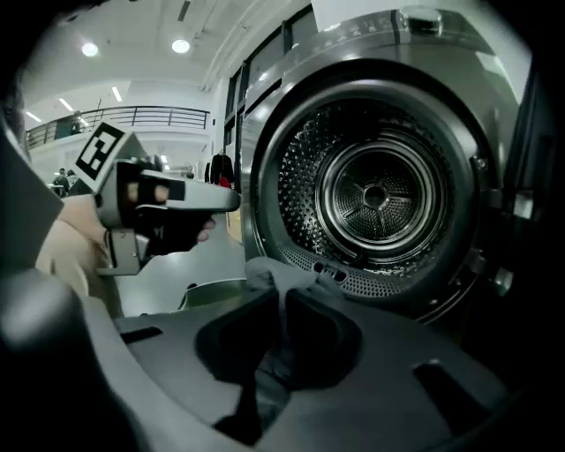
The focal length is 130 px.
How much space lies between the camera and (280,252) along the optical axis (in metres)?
0.34

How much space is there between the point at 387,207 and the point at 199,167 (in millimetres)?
4908

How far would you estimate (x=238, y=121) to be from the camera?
106.97 inches

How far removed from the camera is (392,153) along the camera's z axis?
422 millimetres

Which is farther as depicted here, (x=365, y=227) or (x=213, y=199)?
(x=365, y=227)

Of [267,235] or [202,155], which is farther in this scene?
[202,155]

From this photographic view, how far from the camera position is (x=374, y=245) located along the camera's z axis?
1.753 ft

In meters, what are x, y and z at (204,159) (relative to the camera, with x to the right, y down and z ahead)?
(-2.717, -2.260, 4.030)

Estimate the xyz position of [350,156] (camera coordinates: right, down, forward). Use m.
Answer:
(0.328, -0.321, 0.557)

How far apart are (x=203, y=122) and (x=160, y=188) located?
221.26 inches

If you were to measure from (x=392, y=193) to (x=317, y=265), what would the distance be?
0.48m

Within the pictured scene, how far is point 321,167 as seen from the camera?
2.039 ft

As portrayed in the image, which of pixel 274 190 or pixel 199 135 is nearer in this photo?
pixel 274 190

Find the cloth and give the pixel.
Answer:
[268,274]

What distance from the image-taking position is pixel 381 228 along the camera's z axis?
51.5 cm

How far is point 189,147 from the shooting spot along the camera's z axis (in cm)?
374.2

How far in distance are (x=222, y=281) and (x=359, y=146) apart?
2.391ft

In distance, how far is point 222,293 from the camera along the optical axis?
0.27 metres
